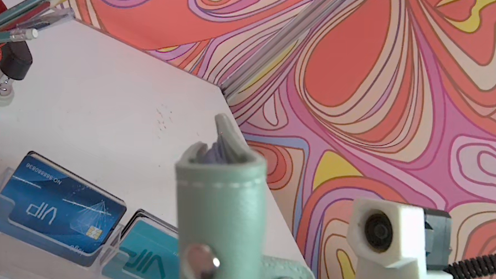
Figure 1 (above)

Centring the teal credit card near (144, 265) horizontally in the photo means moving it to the right.
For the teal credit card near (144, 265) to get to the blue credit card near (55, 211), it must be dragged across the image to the left.
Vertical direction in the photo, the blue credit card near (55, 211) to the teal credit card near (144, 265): down.
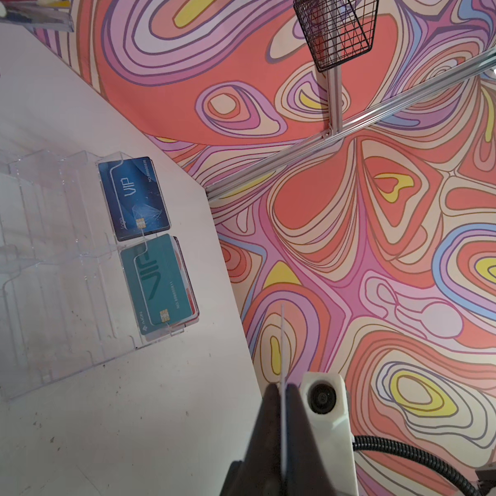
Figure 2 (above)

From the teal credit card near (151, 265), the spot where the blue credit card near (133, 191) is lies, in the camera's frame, 3.2 centimetres to the left, 7.7 centimetres up and 2.3 centimetres forward.
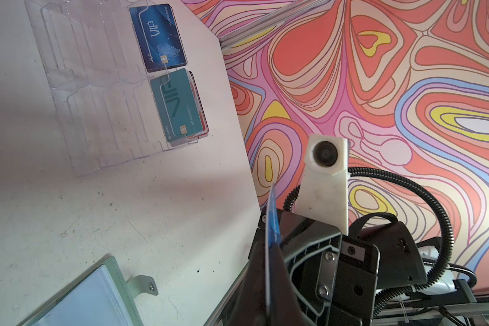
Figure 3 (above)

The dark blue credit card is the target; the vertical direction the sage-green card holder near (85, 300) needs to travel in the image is up.
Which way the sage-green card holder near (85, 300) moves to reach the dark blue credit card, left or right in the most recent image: right.
